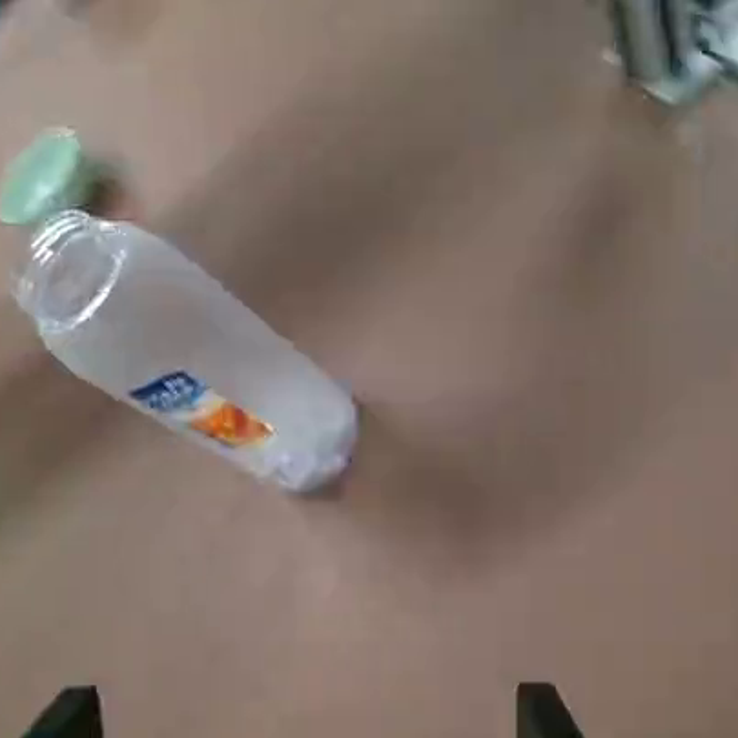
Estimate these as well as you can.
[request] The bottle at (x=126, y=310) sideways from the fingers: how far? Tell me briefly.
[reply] Something like 10.6 cm left.
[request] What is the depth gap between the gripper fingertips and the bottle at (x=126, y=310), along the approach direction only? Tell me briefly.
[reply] 20.9 cm more.
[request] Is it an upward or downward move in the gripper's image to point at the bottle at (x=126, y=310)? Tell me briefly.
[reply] Go up.
